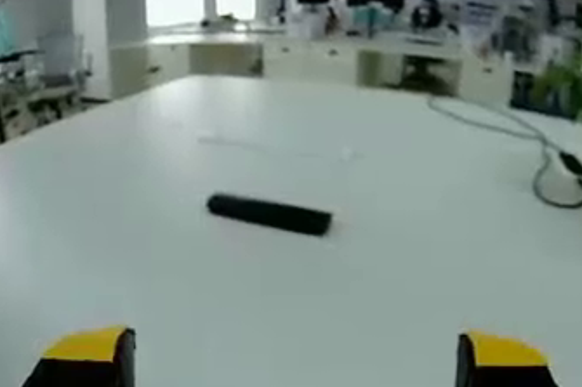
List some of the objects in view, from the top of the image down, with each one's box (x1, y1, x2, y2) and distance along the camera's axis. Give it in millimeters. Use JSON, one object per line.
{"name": "office chair", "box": [30, 33, 87, 123], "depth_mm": 2803}
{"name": "office chair", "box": [398, 56, 452, 95], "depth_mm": 3596}
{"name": "black rectangular bar", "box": [207, 194, 332, 236], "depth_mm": 423}

